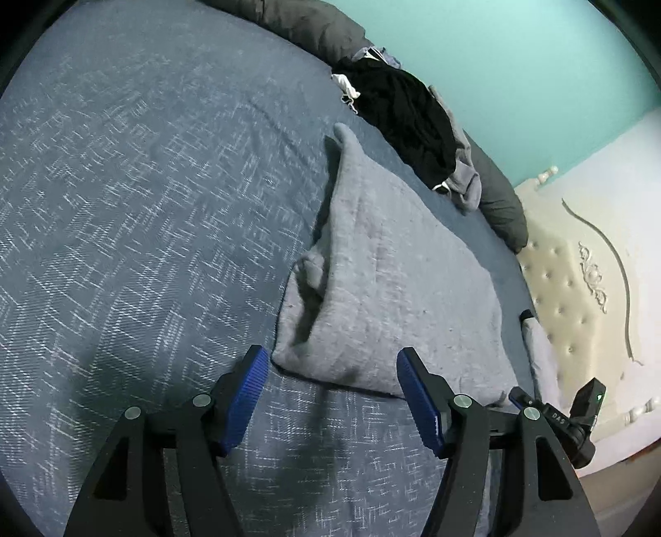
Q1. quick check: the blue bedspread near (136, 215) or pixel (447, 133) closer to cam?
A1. the blue bedspread near (136, 215)

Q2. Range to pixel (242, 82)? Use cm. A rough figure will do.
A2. 24 cm

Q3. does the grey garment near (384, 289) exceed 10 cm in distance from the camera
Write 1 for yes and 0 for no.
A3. 1

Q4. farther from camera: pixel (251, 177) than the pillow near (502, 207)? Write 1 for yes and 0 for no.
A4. 0

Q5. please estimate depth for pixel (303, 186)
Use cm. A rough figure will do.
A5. 22 cm

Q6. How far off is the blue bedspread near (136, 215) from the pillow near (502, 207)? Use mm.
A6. 1240 mm

